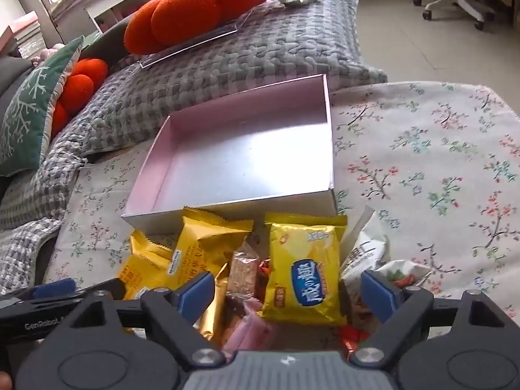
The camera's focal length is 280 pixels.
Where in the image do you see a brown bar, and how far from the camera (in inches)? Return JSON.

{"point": [242, 274], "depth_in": 8.4}

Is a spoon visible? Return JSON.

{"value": false}

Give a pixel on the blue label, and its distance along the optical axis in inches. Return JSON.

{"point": [308, 274], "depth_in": 7.3}

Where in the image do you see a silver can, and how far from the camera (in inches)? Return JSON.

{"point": null, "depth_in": null}

